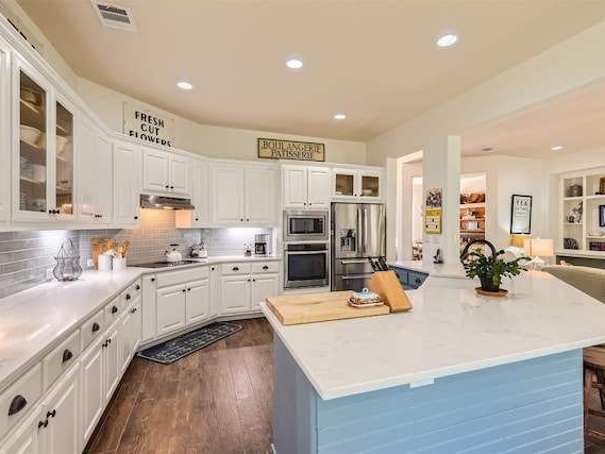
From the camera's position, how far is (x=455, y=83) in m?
3.26

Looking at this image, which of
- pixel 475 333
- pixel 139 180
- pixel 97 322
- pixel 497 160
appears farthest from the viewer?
pixel 497 160

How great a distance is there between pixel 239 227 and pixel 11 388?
3465mm

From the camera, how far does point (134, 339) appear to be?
3162mm

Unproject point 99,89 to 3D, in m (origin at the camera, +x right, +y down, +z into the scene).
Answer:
(-2.10, -1.42, 3.47)

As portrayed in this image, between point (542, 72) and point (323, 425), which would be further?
point (542, 72)

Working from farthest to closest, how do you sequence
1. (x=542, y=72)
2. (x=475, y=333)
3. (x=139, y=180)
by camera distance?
(x=139, y=180), (x=542, y=72), (x=475, y=333)

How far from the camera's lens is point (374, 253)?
4.87 m

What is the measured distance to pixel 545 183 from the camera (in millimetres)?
6327

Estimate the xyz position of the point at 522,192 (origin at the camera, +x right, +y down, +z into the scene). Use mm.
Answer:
(4197, -648, 6144)

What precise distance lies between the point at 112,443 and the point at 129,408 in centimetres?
38

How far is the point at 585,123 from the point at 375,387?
16.7 feet

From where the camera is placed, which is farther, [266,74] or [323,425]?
[266,74]

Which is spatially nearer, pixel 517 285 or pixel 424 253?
pixel 517 285

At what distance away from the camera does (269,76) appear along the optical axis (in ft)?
10.5

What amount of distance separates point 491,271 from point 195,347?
9.85 ft

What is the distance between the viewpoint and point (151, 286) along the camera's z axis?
3.45m

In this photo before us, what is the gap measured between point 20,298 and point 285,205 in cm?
299

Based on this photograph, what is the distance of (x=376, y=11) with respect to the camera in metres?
2.23

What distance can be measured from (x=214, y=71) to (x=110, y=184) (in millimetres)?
1489

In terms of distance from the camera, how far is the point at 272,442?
205 centimetres

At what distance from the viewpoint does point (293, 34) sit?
252 centimetres

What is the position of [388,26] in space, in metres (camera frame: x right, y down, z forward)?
(0.63, -1.47, 2.39)
